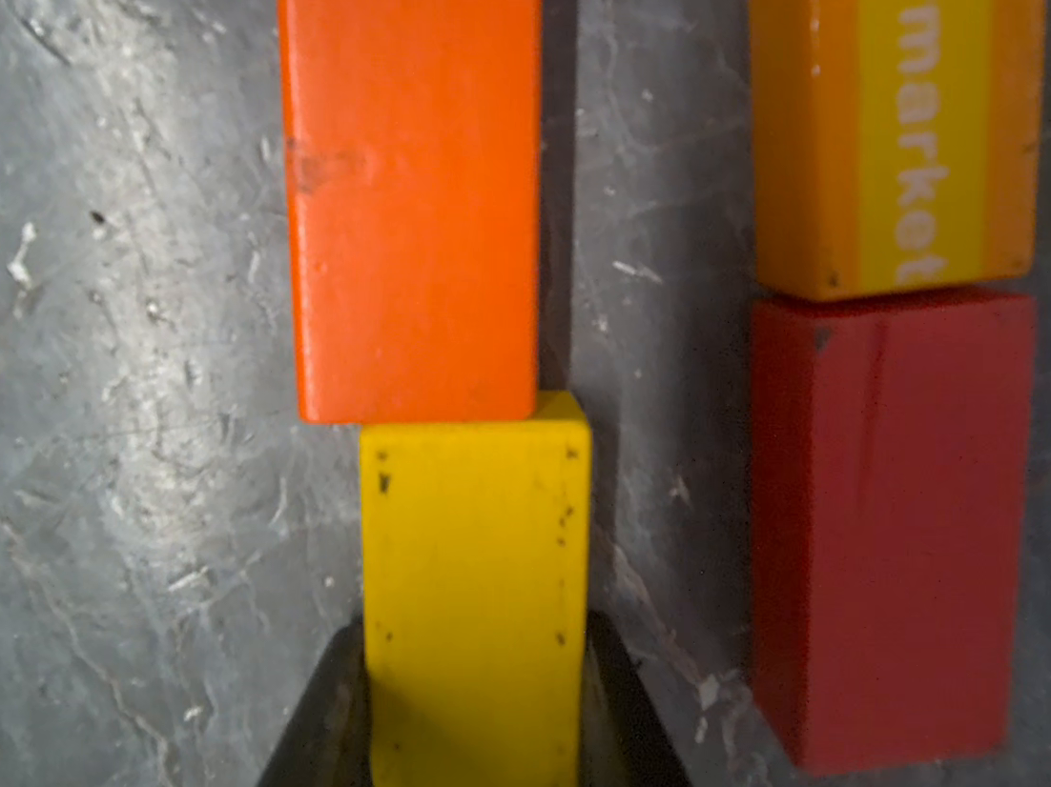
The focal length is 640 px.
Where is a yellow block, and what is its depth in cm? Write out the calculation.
Pixel: (474, 492)
Edges: (365, 626), (584, 621)
Apparent size = √((584 - 365)² + (626 - 621)²) = 219 px
Physical size ≈ 2.8 cm
Depth = focal length · physical size / apparent size = 640 · 2.8 / 219 = 8.2 cm
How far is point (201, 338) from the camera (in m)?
0.088
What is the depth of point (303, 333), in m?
0.075
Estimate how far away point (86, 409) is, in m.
0.089
